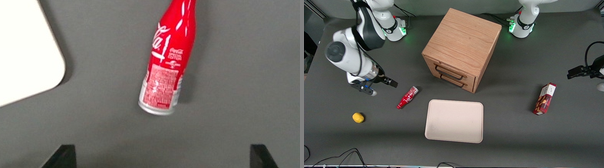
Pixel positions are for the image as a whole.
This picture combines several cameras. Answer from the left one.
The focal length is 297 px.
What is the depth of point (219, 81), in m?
0.42
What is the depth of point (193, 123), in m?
0.44
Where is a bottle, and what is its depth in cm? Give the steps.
Location: (169, 48)
Edges: (153, 38), (191, 49)
Span in pixels = √((191 − 153)² + (49 − 38)²) = 40 px
Physical span ≈ 5.1 cm
Depth = focal length × physical span ÷ span in pixels = 297 × 5.1 ÷ 40 = 37.9 cm
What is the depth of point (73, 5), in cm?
41.2
